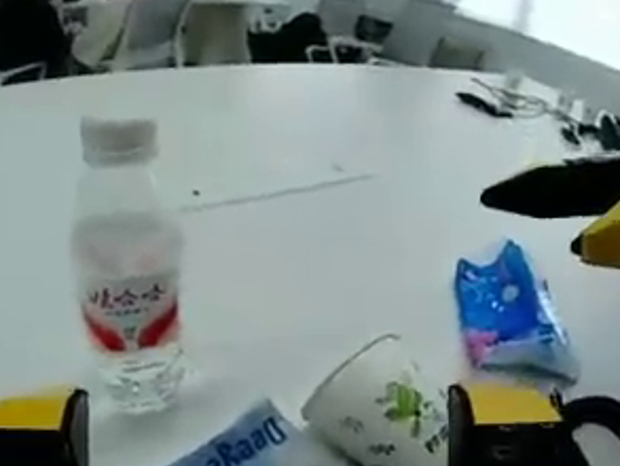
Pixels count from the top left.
distance from camera to pixel [123, 441]?
22.3 cm
between pixel [64, 375] and pixel [168, 113] which is further from camera
pixel [168, 113]
What's the camera's distance to pixel [616, 399]?
29.7 cm
is pixel [360, 395] nearer to camera compared to pixel [307, 130]
yes
What distance is there between pixel [341, 356] and pixel [168, 113]?
52.9 cm
How far does the camera sit from pixel [341, 356]?
31.4 cm
